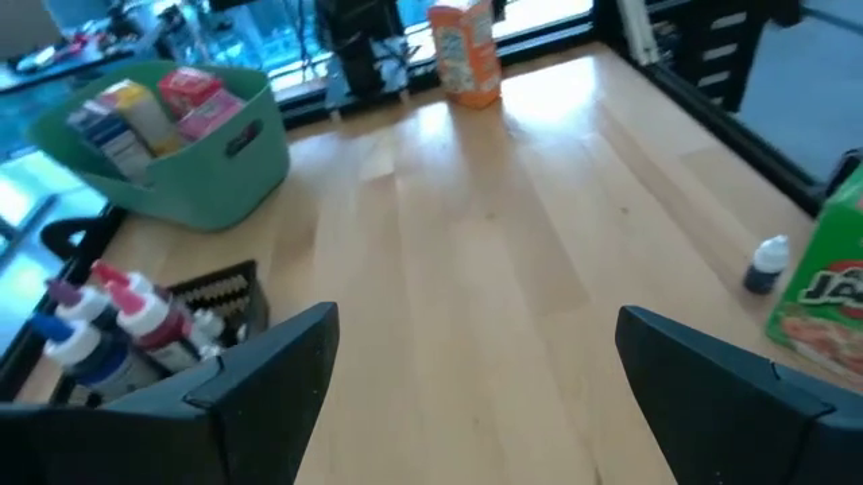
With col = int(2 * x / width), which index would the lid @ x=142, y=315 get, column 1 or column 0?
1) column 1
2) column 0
2
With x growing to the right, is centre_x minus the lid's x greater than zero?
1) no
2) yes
2
